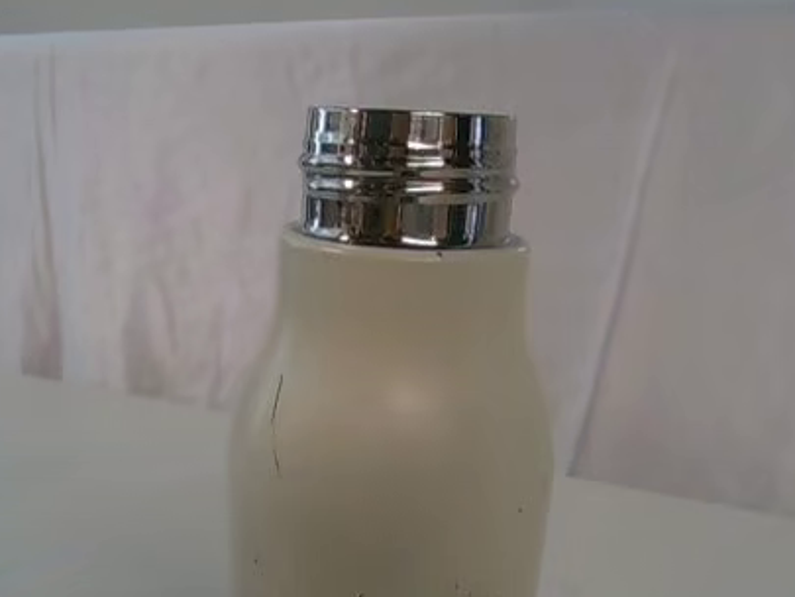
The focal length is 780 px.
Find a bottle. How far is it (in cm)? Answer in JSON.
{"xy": [391, 464], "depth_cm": 13.0}
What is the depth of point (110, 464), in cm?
54.8
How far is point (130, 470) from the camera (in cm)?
53.7
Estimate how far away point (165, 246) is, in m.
0.698
